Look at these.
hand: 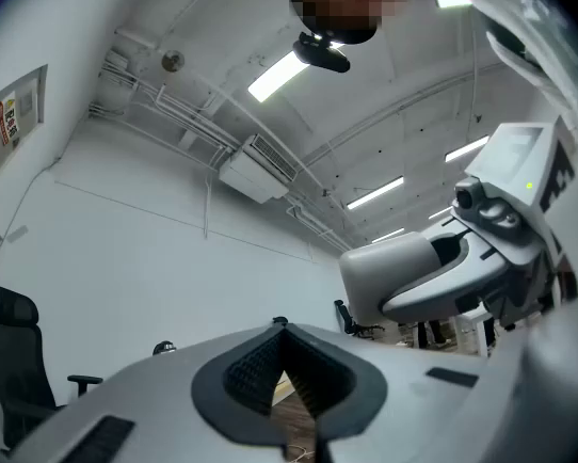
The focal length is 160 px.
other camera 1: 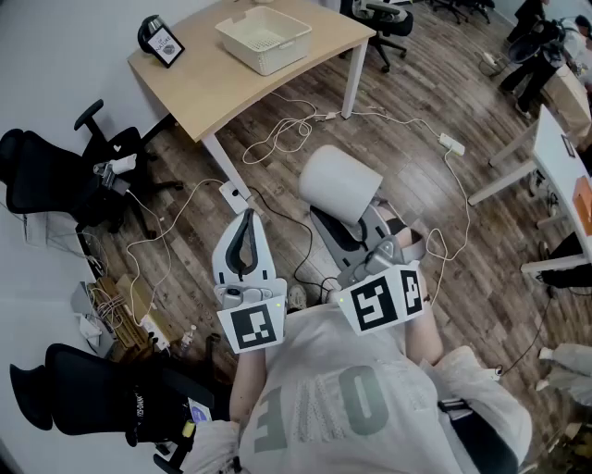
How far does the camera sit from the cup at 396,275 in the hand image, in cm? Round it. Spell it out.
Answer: Thirteen centimetres
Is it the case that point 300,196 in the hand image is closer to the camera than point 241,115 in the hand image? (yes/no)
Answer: No
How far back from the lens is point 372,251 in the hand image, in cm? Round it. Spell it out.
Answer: Fifteen centimetres
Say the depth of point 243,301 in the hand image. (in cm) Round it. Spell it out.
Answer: One hundred seventy-two centimetres
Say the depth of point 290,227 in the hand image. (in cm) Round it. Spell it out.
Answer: Three hundred forty centimetres
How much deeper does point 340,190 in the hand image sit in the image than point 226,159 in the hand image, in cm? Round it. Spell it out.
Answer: One hundred sixty-five centimetres
